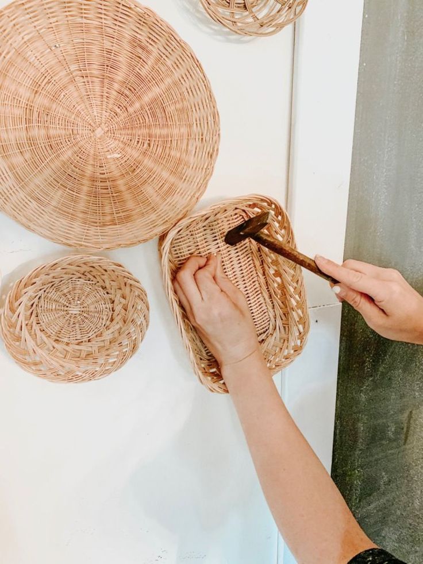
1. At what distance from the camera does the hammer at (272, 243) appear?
83.5 cm
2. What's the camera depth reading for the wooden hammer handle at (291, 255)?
83.2 cm
